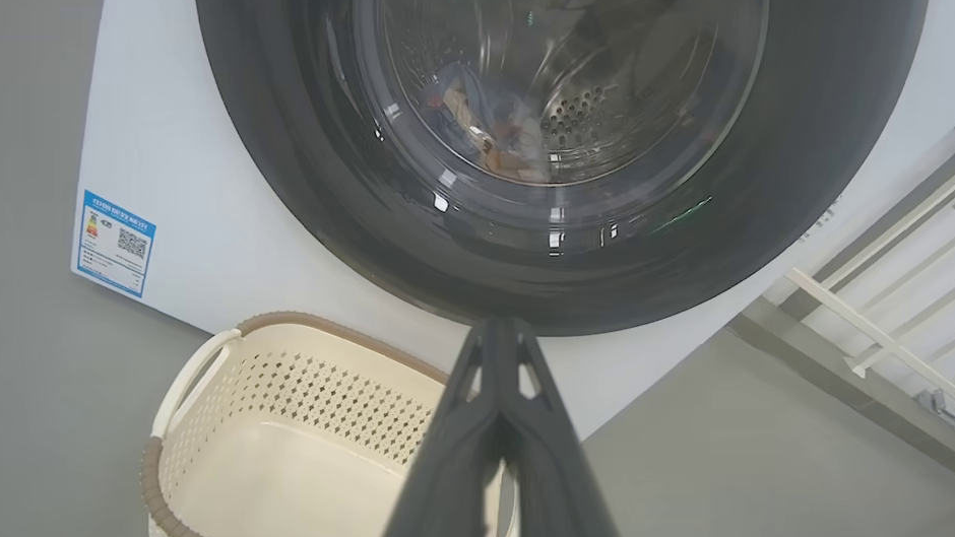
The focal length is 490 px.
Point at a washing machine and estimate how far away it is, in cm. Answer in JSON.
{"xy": [471, 104], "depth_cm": 40.0}
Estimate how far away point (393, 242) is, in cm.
40.3
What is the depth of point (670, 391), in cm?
97.0
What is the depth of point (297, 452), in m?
0.49
